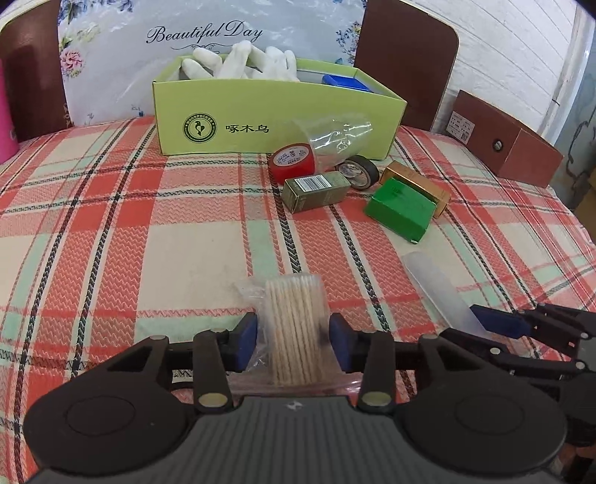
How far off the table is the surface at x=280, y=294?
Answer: 2.7 cm
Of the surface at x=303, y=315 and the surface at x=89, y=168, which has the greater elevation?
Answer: the surface at x=303, y=315
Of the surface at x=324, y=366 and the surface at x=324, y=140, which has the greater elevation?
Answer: the surface at x=324, y=140
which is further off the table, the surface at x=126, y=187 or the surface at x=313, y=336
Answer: the surface at x=313, y=336
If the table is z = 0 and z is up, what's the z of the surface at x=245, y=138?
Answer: 1.9 cm
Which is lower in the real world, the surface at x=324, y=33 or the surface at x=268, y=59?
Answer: the surface at x=268, y=59
